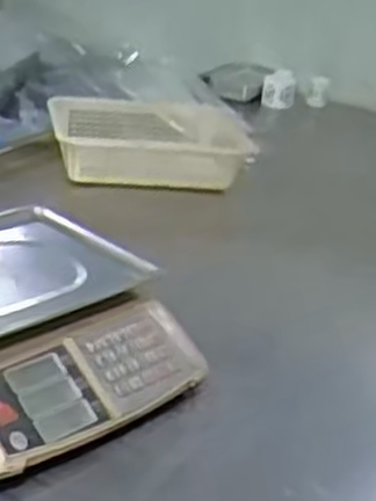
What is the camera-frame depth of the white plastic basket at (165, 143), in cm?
174.9
